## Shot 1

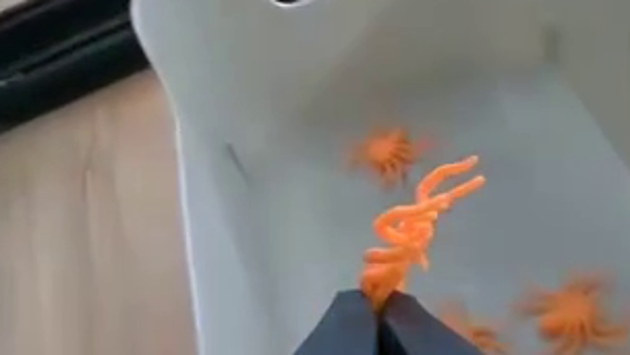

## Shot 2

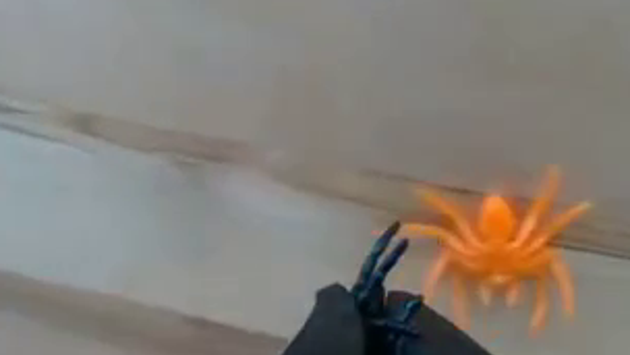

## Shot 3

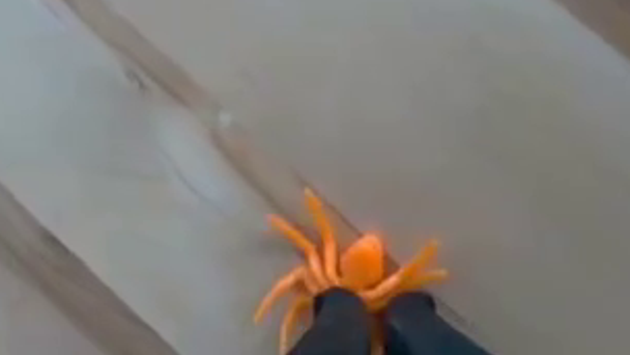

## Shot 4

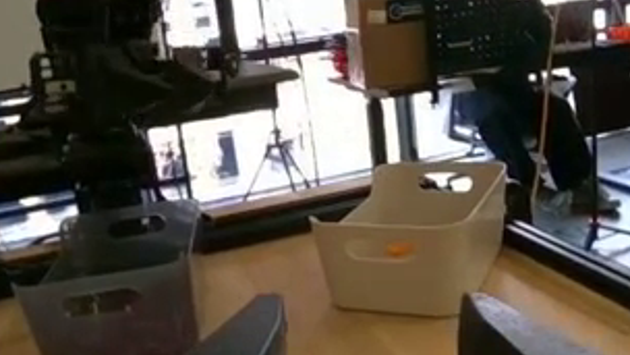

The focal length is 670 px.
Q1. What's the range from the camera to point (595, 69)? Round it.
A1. 123 in.

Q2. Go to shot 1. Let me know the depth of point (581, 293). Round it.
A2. 8 in.

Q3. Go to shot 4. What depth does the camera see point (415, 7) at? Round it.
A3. 95 in.

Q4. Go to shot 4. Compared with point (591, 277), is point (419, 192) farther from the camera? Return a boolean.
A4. True

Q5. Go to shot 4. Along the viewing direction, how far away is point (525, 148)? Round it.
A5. 120 in.

